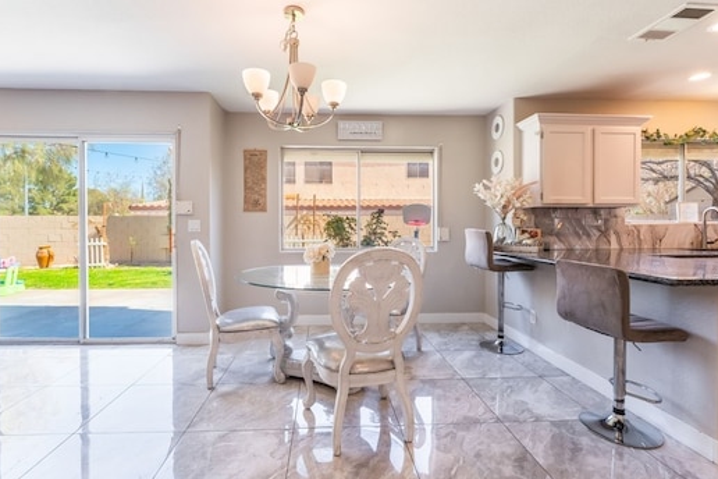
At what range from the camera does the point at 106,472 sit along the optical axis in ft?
5.60

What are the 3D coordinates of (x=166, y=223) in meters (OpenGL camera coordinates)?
(-1.97, 0.17, -3.59)

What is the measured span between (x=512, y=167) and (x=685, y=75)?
4.97 ft

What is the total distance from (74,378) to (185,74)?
2.61m

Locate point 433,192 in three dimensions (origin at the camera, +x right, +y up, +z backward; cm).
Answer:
(90, 57, -440)

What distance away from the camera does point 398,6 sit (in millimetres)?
2057

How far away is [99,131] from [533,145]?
13.8ft

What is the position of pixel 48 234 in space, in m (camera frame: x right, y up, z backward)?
(-3.16, 0.05, -3.53)

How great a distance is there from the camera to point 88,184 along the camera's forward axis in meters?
3.51

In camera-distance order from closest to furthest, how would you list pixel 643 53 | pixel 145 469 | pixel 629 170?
pixel 145 469 < pixel 643 53 < pixel 629 170

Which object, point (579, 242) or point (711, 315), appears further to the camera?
point (579, 242)

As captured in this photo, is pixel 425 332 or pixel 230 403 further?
pixel 425 332

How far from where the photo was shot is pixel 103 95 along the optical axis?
3.38 m

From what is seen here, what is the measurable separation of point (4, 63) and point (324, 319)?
3.69 m

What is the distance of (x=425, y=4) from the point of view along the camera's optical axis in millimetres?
2050

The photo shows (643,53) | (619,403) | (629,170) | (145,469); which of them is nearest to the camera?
(145,469)

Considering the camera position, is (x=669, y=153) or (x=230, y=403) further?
(x=669, y=153)

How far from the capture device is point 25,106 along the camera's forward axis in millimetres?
3323

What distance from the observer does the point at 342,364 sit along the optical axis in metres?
1.92

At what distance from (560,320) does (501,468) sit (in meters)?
1.66

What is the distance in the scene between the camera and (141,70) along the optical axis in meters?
2.90

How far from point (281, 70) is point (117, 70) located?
1.38 m

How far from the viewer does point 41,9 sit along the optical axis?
202 centimetres
